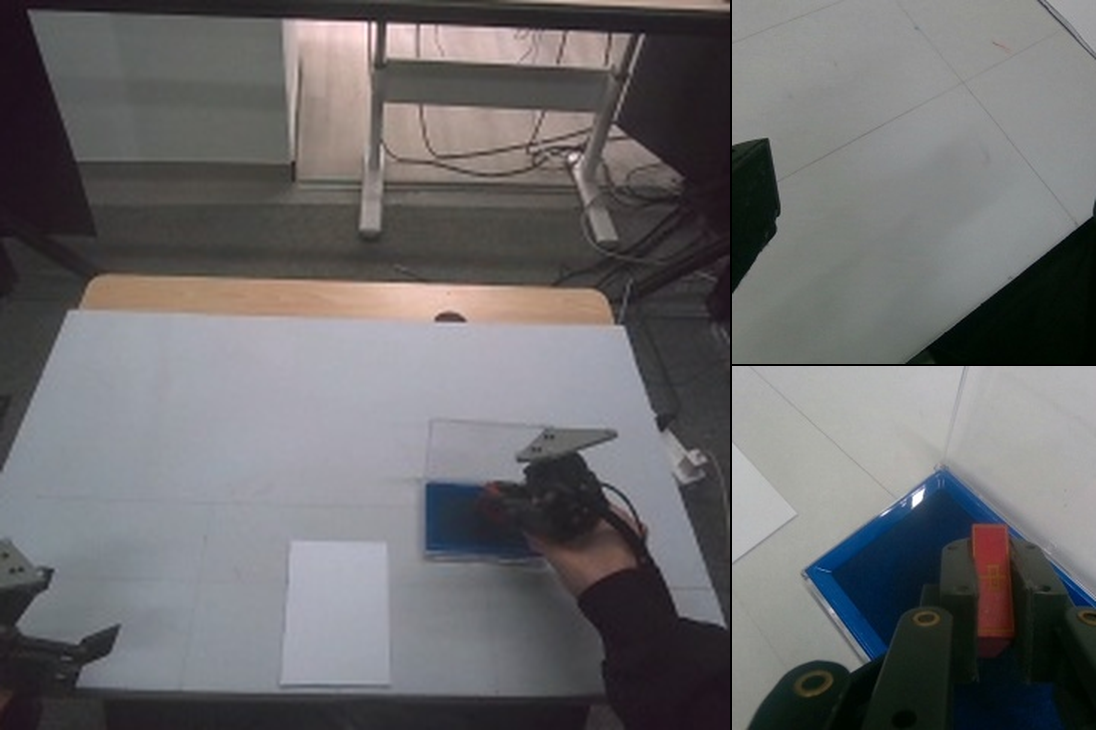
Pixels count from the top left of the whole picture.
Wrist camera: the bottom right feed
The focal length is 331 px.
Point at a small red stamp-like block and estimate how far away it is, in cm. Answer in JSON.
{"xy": [992, 583], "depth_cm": 9.3}
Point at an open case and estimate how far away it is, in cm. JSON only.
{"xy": [865, 574], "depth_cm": 14.5}
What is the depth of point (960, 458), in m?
0.191
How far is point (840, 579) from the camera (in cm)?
14.4
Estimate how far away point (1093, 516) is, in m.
0.170
